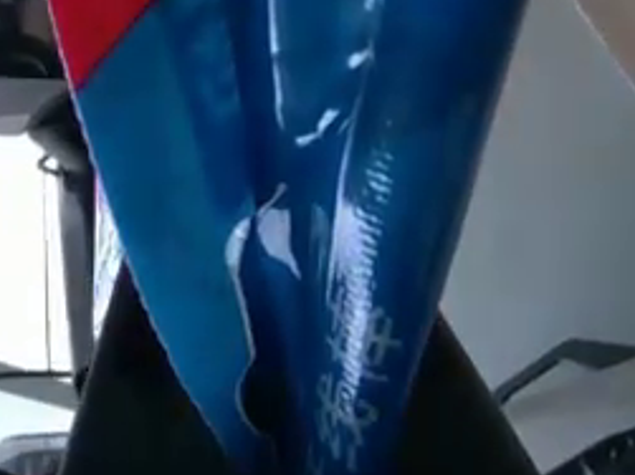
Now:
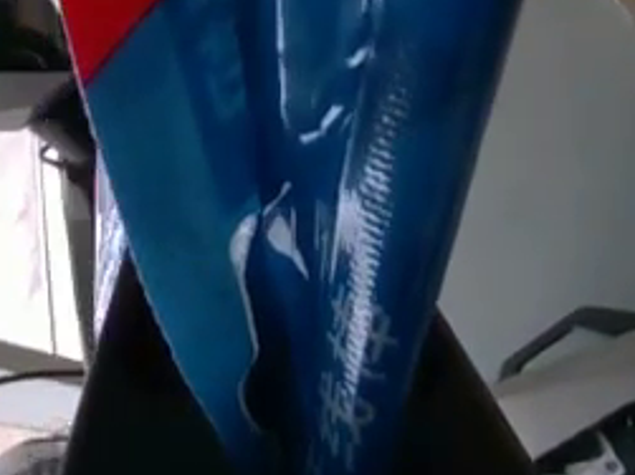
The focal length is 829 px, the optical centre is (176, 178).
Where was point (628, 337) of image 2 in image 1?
[613, 370]
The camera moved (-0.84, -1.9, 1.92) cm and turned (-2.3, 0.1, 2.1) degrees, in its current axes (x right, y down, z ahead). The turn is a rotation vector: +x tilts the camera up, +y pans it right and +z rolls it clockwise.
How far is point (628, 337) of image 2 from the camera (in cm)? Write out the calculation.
Match in image 1: (613, 370)
Lens distortion: small
With the camera's turn undone = (613, 370) rotated by (2.3, -0.1, -2.1) degrees = (614, 319)
Shift in y = 319 - 337 = -18 px
Pixels from centre = 319 - 178 = 141 px
Depth = (focal length · move down - pixels from centre · move ahead) / shift = (829 · (-1.9) - 141 · 1.92) / (-18) = (-1575.1 - 270.72) / (-18) = -1845.82 / (-18) = 102.5 cm
